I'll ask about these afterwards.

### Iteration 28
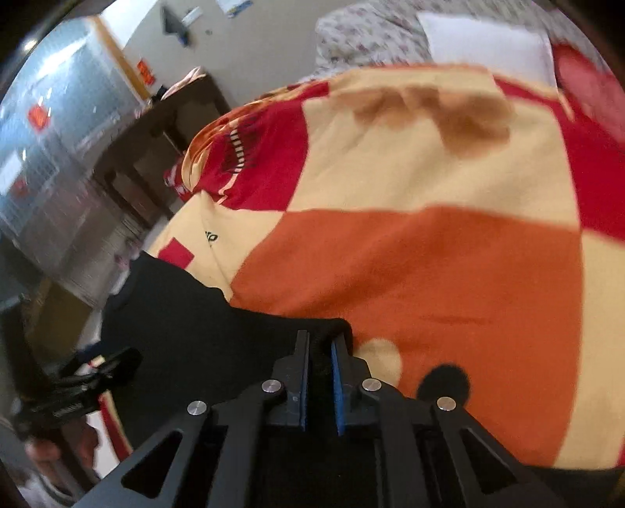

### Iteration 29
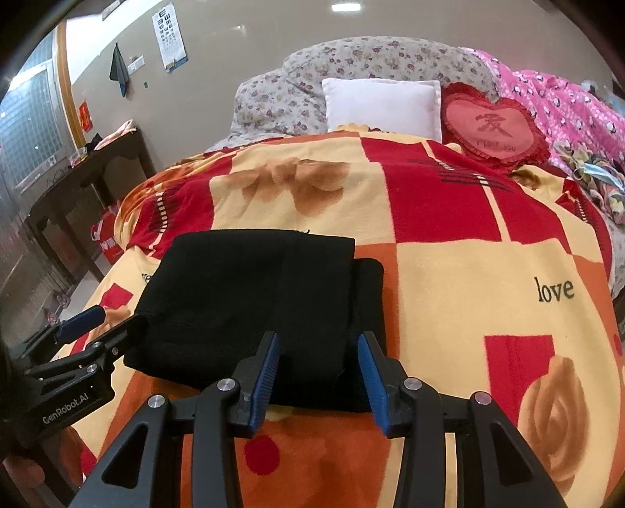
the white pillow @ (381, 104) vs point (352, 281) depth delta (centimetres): 40.7
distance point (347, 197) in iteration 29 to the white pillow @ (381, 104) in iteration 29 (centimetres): 57.5
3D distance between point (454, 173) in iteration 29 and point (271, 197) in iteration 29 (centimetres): 23.8
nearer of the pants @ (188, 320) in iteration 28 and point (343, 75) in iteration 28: pants @ (188, 320) in iteration 28
